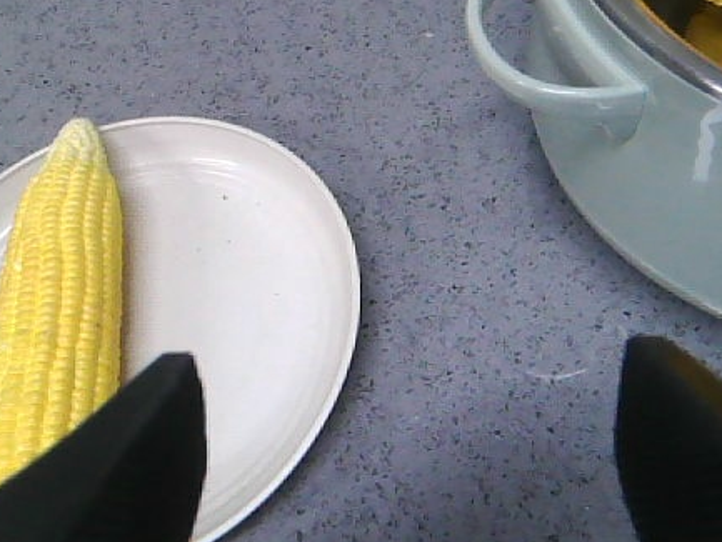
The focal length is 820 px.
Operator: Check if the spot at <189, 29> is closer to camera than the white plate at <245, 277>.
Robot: No.
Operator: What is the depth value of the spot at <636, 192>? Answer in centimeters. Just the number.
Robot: 27
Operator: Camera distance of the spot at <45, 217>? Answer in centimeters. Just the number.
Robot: 32
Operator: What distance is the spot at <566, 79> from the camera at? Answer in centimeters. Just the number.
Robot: 27
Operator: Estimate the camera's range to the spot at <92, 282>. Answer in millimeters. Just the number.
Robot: 313
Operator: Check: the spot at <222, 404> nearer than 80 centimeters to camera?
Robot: Yes.
